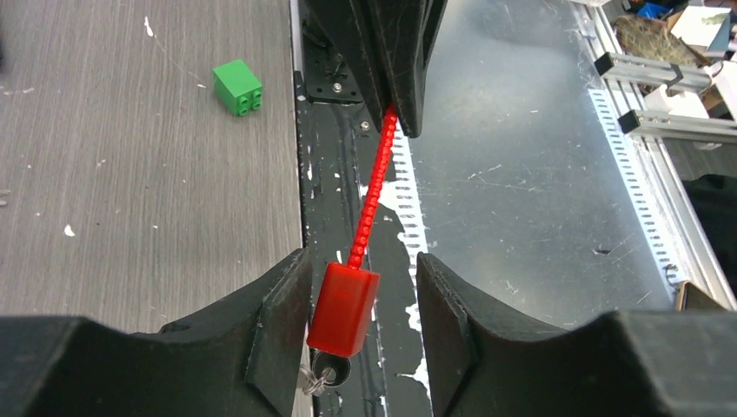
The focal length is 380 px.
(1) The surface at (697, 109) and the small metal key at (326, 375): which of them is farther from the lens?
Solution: the surface at (697, 109)
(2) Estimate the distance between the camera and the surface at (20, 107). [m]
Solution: roughly 0.329 m
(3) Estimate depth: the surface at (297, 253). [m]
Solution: roughly 0.136 m
